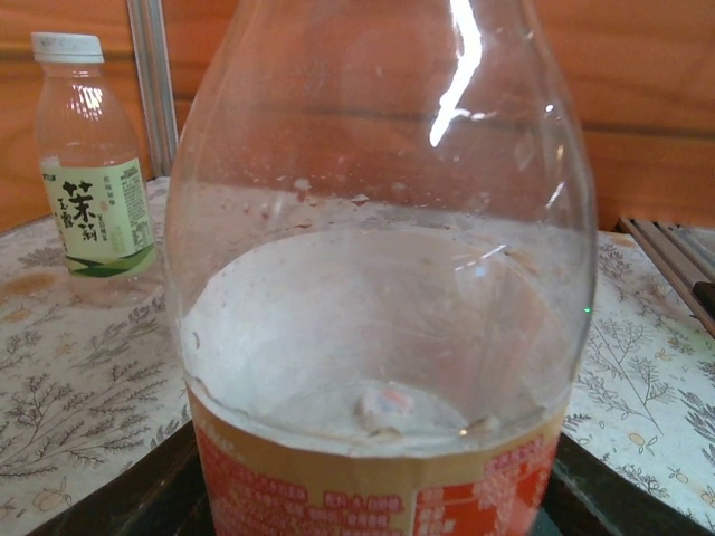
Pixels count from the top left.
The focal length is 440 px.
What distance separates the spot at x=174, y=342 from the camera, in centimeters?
32.0 cm

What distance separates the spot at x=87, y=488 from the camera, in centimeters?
21.2 cm

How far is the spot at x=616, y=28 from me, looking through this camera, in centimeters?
52.3 cm

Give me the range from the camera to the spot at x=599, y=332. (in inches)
14.1 in

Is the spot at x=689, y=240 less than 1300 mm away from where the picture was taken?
Yes

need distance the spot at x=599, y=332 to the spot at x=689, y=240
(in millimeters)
305 mm

